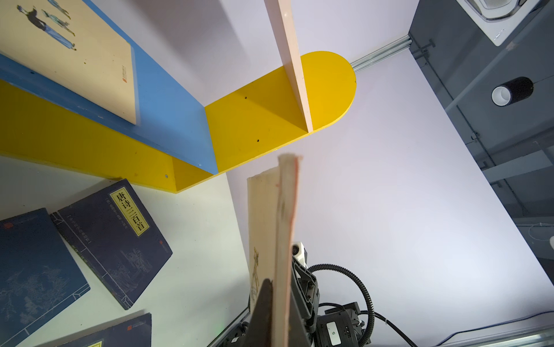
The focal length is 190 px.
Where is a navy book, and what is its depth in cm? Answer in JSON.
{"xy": [106, 225], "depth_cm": 34.4}
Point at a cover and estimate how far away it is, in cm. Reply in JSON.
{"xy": [131, 333], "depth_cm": 31.8}
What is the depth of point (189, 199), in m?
0.593
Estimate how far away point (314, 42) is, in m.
0.700
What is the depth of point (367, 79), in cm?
83.5
